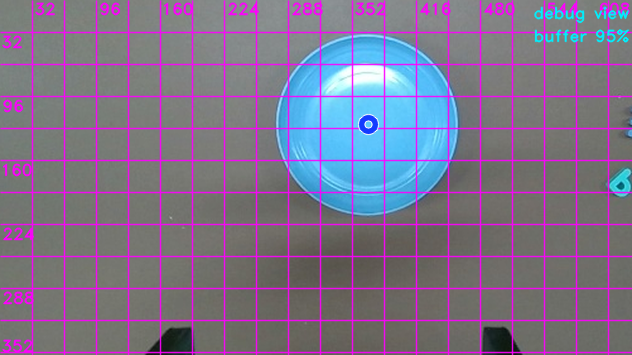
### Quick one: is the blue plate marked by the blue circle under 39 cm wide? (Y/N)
Y

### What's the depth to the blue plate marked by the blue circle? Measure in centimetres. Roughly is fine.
55 cm

